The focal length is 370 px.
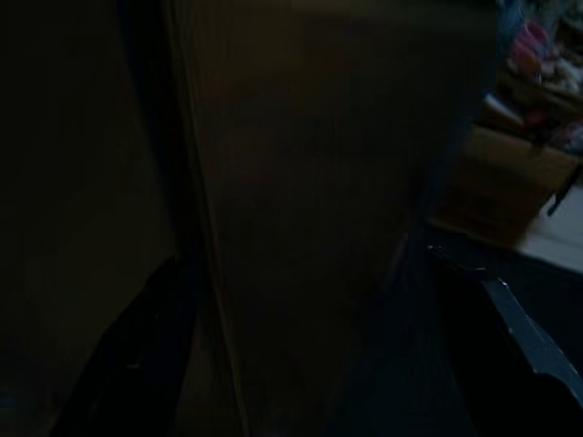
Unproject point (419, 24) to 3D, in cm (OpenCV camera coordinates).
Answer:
(2.1, -3.3, 6.3)

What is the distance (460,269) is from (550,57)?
108.5cm

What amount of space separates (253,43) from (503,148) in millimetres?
1048

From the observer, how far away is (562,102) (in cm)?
91.3

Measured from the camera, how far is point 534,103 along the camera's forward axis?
0.940m

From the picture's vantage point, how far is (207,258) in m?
0.106

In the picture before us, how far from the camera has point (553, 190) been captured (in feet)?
3.128

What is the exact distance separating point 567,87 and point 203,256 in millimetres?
1119

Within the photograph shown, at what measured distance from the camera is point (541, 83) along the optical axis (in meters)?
0.910

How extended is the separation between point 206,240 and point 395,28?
6.9 cm

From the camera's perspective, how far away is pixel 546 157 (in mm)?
923

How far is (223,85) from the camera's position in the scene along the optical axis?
7.1 cm

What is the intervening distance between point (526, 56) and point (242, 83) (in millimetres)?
1069

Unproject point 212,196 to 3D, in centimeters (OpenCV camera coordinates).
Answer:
(-2.1, -0.5, 9.2)

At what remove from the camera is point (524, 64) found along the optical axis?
35.50 inches

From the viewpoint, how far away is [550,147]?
3.038 feet

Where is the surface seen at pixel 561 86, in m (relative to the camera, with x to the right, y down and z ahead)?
(0.658, -0.326, 0.908)
